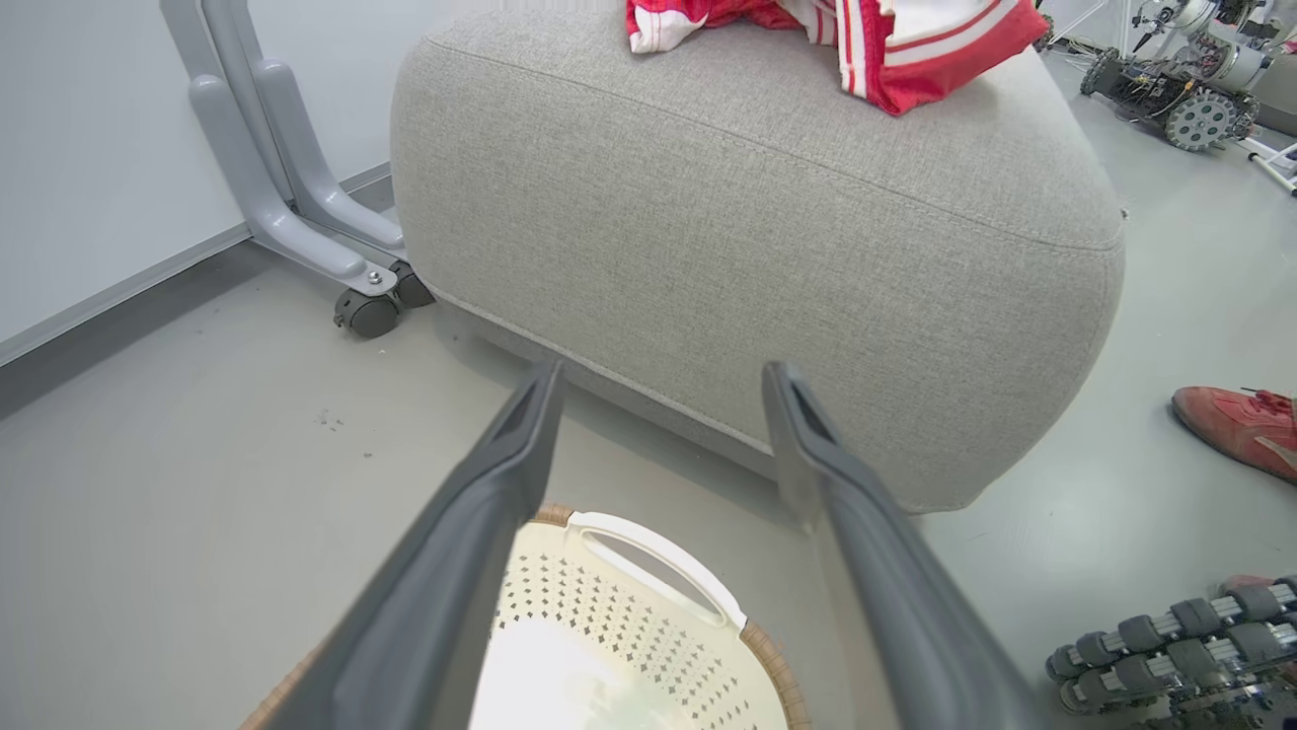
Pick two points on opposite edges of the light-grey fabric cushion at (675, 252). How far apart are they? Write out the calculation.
Actual span ~ 51.5 cm
Endpoints: (405, 227), (1118, 295)
Apparent span = sqrt((1118 - 405)**2 + (295 - 227)**2) = 716 px
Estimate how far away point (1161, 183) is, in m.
1.340
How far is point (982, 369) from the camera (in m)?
0.286
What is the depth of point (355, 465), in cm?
45.5
